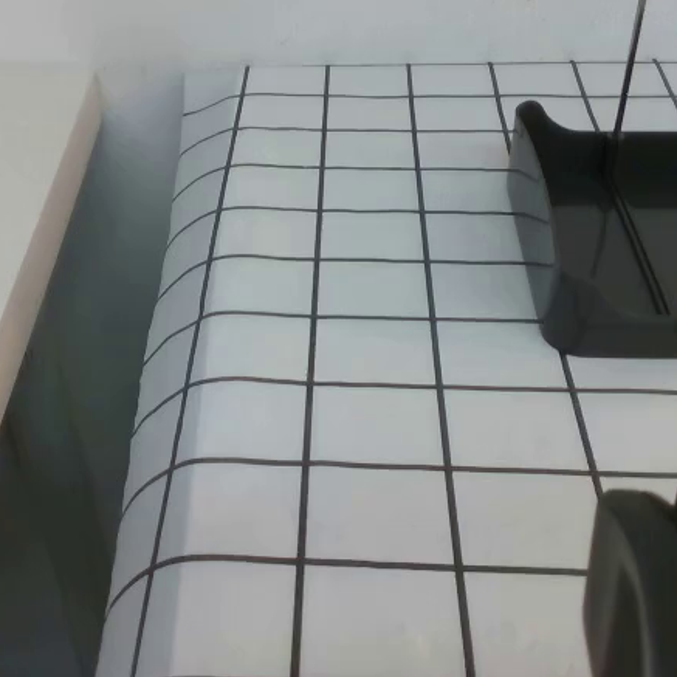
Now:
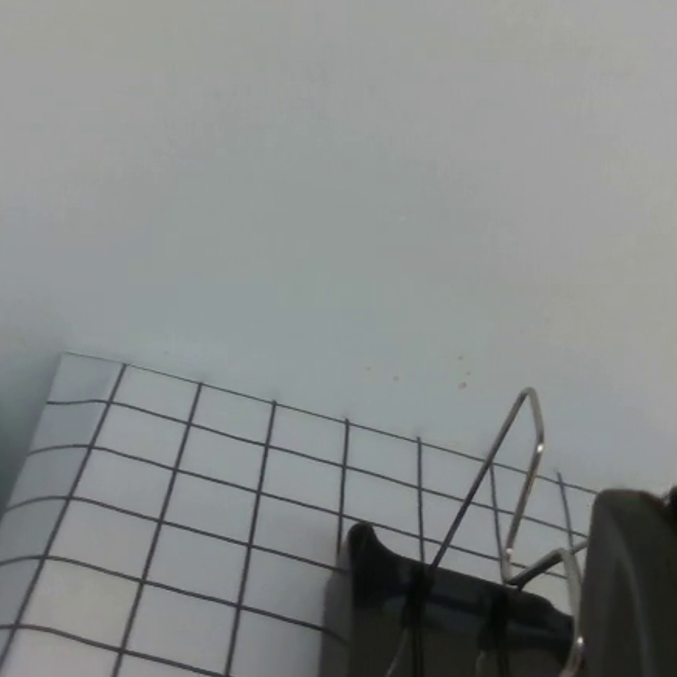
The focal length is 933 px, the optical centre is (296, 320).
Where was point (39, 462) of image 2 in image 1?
[190, 157]
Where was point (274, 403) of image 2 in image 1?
[408, 64]
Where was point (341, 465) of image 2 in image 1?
[494, 95]
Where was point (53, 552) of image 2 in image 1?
[226, 205]
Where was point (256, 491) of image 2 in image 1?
[411, 131]
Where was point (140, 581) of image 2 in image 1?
[317, 211]
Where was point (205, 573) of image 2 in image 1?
[379, 196]
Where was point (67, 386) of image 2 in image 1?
[198, 97]
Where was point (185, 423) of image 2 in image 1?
[321, 96]
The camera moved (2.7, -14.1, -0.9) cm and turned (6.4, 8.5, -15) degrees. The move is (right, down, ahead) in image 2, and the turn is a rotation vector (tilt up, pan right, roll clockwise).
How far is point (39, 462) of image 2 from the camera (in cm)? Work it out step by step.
Match in image 1: (190, 157)
Lens distortion: small
Corrected for the turn = (190, 157) rotated by (-6.4, -8.5, 15) degrees = (84, 219)
Shift in y = 219 - 462 = -243 px
Pixels from centre = 219 - 320 = -101 px
Depth = (focal length * move down - pixels from centre * move ahead) / shift = (933 * (-14.1) - (-101) * (-0.9)) / (-243) = (-13155.3 - 90.9) / (-243) = -13246.2 / (-243) = 54.5 cm
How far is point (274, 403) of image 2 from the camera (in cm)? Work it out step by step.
Match in image 1: (408, 64)
Lens distortion: small
Corrected for the turn = (408, 64) rotated by (-6.4, -8.5, 15) degrees = (316, 193)
Shift in y = 193 - 403 = -210 px
Pixels from centre = 193 - 320 = -127 px
Depth = (focal length * move down - pixels from centre * move ahead) / shift = (933 * (-14.1) - (-127) * (-0.9)) / (-210) = (-13155.3 - 114.3) / (-210) = -13269.6 / (-210) = 63.2 cm
